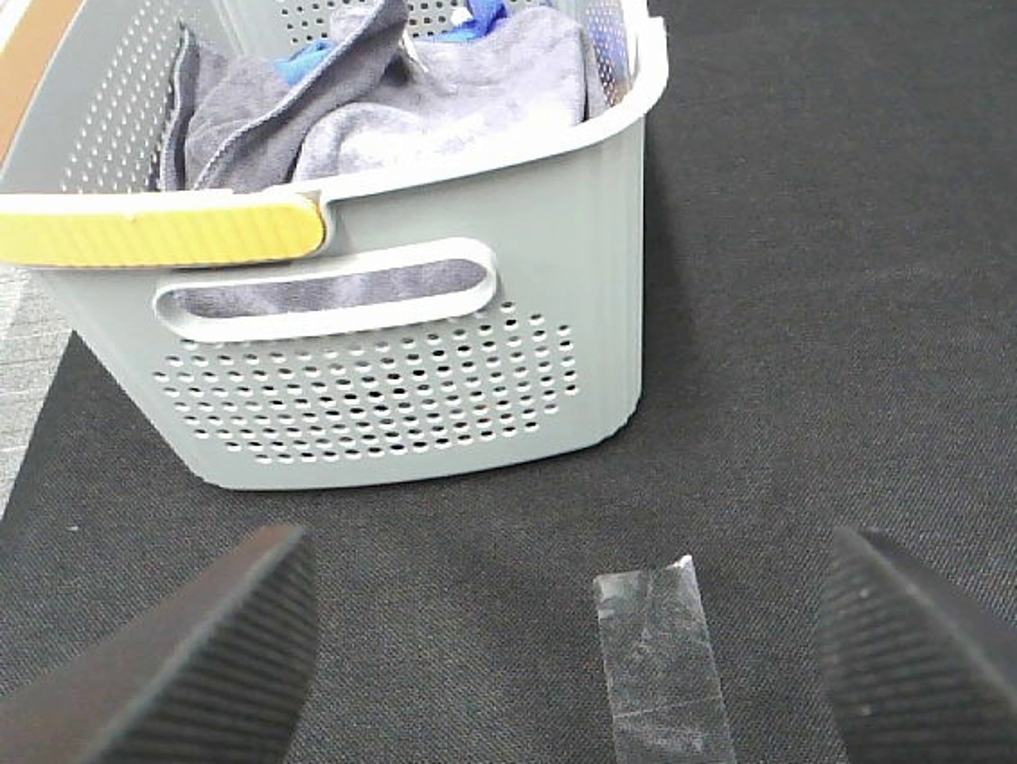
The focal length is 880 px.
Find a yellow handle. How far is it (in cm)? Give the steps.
Pixel: (164, 234)
Edge pixels: (162, 193), (164, 267)
Span in pixels = √((164 − 162)² + (267 − 193)²) = 74 px
Physical span ≈ 2.5 cm
Depth = focal length × physical span / span in pixels = 880 × 2.5 / 74 = 29.7 cm
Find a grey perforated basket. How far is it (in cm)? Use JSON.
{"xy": [397, 364], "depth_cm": 35.9}
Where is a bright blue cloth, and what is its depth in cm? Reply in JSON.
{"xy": [482, 6], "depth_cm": 58.1}
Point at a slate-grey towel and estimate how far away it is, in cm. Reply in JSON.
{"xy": [433, 101], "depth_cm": 49.0}
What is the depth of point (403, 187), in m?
0.280
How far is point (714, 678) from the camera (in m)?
0.363
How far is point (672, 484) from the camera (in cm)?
42.3
